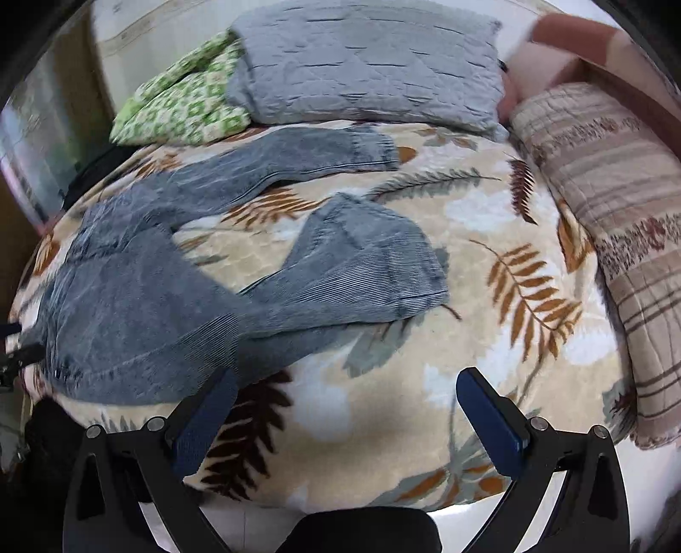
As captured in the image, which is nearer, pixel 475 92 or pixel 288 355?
pixel 288 355

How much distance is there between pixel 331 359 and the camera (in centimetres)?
19.4

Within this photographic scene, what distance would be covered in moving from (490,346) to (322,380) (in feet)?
0.47

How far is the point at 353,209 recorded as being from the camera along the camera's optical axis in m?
0.25

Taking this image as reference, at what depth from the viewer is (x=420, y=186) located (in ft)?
1.11

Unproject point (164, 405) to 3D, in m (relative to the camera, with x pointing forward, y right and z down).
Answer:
(0.171, -0.155, 0.098)

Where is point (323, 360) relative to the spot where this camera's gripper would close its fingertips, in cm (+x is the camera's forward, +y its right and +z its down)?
(6.3, -1.7, 1.5)

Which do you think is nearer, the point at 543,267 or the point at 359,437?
the point at 359,437

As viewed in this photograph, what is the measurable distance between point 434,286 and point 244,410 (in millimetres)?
182

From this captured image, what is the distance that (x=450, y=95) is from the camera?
0.40 meters

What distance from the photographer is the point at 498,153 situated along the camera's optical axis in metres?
0.41

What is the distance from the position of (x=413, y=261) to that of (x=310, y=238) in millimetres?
91

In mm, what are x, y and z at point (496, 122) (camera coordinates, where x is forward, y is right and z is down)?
(427, 340, -383)

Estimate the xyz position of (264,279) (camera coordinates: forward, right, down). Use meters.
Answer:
(0.214, -0.068, -0.010)

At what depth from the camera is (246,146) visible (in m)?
0.37

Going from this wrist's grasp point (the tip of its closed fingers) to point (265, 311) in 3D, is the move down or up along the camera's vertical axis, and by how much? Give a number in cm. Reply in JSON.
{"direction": "up", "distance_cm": 2.4}

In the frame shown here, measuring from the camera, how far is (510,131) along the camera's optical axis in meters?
0.46

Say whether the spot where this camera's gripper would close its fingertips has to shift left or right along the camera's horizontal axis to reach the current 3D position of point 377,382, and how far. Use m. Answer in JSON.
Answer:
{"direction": "right", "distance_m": 0.023}

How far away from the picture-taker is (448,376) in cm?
18.5

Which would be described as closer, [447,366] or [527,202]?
[447,366]

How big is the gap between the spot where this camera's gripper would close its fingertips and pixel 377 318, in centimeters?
6.8

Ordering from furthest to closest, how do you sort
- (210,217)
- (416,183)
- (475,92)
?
(475,92)
(416,183)
(210,217)

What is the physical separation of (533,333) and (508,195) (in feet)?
0.79

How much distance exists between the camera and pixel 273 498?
0.15 metres

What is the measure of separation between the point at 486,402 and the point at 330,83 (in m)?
0.57

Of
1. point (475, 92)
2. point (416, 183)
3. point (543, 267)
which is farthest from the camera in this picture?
point (475, 92)

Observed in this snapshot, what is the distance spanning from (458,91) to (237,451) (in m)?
0.67
